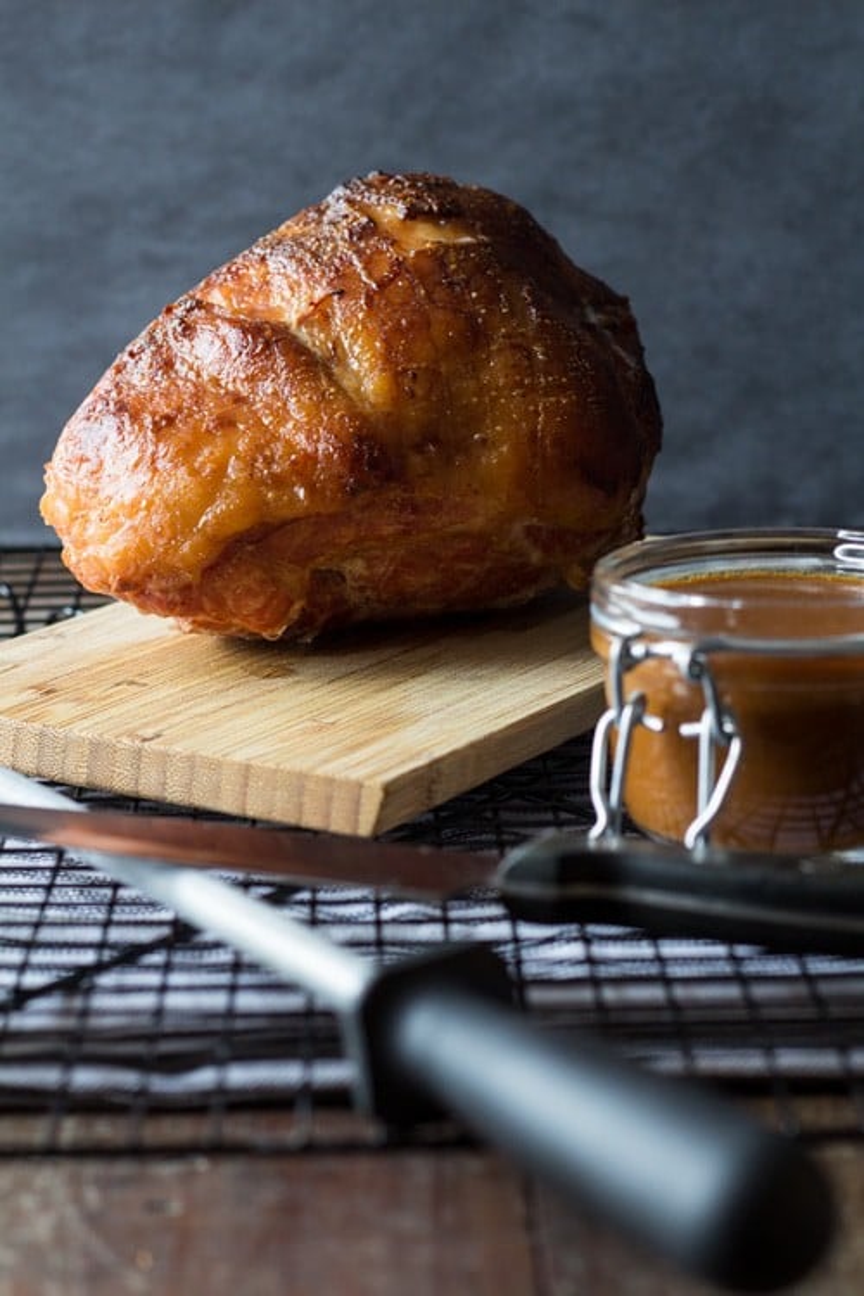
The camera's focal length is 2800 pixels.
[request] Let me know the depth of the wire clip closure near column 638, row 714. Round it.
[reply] 30 inches
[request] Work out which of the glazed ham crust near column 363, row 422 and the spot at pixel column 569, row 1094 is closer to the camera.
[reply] The spot at pixel column 569, row 1094
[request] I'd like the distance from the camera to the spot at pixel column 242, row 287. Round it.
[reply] 36 inches
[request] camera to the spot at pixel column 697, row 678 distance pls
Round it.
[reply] 29 inches
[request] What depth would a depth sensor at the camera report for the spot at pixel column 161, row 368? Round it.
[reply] 35 inches
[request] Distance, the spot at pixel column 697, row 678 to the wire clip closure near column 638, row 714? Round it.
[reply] 1 inch
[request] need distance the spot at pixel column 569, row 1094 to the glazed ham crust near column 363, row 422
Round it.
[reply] 13 inches
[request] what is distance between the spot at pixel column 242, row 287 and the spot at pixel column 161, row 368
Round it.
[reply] 2 inches
